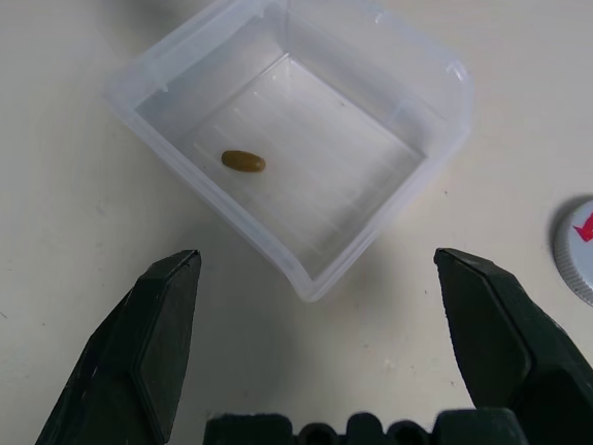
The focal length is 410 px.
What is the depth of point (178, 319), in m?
0.105
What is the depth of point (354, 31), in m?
0.192
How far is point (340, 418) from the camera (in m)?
0.147
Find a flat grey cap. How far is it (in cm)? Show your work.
Location: (591, 250)
Edge pixels: (587, 200), (587, 303)
Size in pixels = 303 - 200 = 103 px
Actual size ≈ 4.4 cm
Distance = focal length × actual size / size in pixels = 410 × 4.4 / 103 = 17.5 cm
